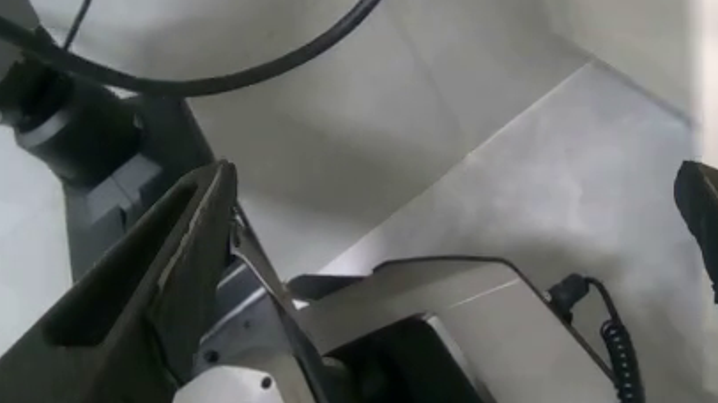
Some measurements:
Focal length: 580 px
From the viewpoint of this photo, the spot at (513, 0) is 75 centimeters away.
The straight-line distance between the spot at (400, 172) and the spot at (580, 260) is 29 centimeters.
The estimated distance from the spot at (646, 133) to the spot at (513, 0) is 28 centimeters.
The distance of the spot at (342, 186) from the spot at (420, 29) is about 26 centimeters.
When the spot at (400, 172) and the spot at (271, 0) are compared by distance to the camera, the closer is the spot at (271, 0).
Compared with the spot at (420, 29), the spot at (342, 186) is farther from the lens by 13 centimeters.
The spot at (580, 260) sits 77 centimeters from the camera.
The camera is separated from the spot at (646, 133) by 80 centimeters.
